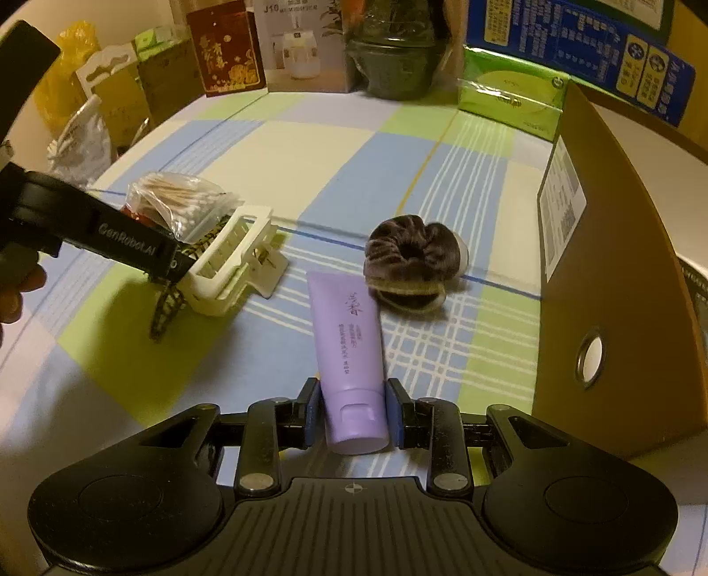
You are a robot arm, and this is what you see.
the lilac plastic squeeze tube width (centimetres): 2.8
farther of the checked tablecloth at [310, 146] and the lilac plastic squeeze tube: checked tablecloth
farther item, the dark plush scrunchie vs the brown cardboard box: dark plush scrunchie
